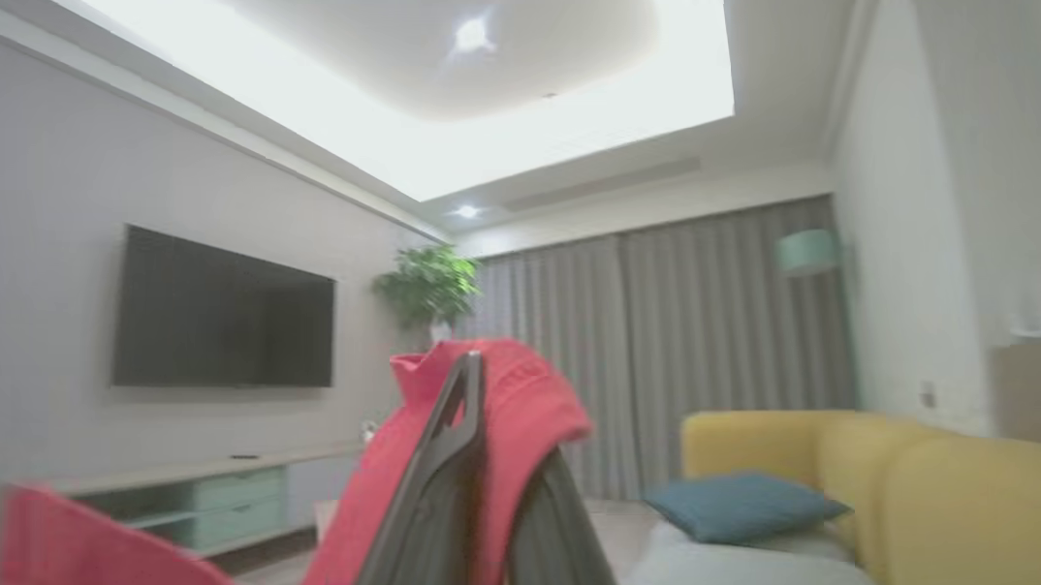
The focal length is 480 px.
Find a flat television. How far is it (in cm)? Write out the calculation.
Position in the image: (224, 308)
Endpoints: (118, 305), (333, 322)
Apparent size = √((333 - 118)² + (322 - 305)²) = 216 px
True size ≈ 117.7 cm
Distance from the camera = focal length × true size / apparent size = 480 × 117.7 / 216 = 261.6 cm
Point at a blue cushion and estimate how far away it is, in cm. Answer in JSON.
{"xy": [741, 509], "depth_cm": 142.4}
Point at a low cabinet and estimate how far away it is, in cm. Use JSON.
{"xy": [202, 498], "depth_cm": 204.4}
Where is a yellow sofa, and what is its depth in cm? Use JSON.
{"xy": [978, 523], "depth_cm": 65.9}
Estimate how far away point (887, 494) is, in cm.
113.9
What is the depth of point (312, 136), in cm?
287.6
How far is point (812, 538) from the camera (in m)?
1.38
